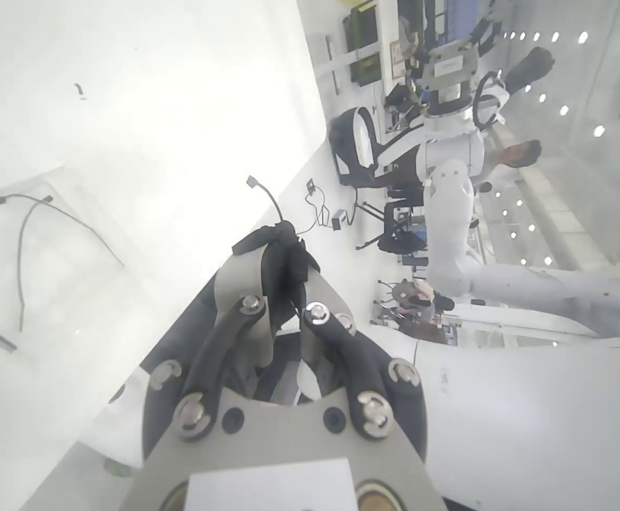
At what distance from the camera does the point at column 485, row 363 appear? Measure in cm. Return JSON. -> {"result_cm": 37.9}
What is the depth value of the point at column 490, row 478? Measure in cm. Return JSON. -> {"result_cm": 30.9}
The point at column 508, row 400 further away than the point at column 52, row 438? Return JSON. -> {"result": true}
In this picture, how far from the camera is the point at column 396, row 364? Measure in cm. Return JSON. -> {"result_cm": 8.0}
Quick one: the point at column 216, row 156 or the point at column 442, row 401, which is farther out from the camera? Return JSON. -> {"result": "point at column 442, row 401"}
